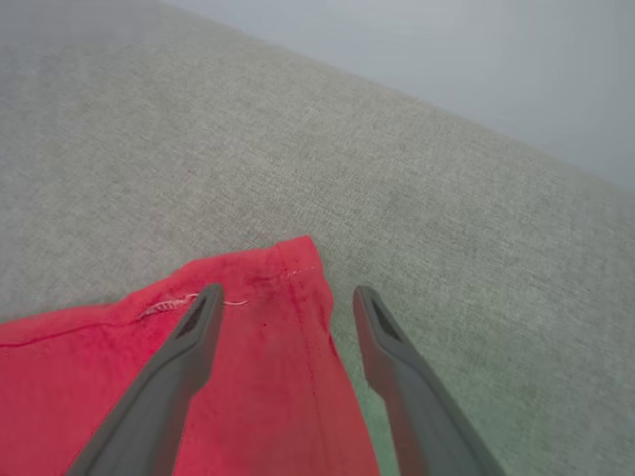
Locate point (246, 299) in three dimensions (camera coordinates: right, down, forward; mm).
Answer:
(-33, 29, 150)

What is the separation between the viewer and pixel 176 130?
0.630ft

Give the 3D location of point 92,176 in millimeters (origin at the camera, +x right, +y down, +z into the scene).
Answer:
(-128, -35, 172)

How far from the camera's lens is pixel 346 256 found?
6.54 inches

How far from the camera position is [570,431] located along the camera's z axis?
0.145 meters

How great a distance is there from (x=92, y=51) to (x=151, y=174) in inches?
5.28

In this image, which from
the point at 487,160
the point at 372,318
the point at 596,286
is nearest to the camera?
the point at 372,318

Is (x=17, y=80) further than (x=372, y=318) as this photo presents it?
Yes

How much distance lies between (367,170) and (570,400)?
14.4 centimetres

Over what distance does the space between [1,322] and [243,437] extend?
0.127 m

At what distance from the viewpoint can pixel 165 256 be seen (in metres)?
0.156

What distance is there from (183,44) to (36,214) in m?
0.161

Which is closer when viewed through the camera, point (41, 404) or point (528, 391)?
point (41, 404)

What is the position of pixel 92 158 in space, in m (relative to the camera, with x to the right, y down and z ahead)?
(-0.132, -0.047, 0.178)

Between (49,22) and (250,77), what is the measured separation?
0.185m

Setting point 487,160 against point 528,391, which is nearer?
point 528,391

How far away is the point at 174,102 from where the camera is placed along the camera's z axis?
0.203m

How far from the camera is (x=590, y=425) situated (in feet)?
0.482

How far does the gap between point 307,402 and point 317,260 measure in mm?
62

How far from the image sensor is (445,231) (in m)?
0.180

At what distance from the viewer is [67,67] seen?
0.211 meters

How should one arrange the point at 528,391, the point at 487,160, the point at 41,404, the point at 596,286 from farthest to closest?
the point at 487,160, the point at 596,286, the point at 528,391, the point at 41,404

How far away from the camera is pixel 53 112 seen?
19.2 centimetres
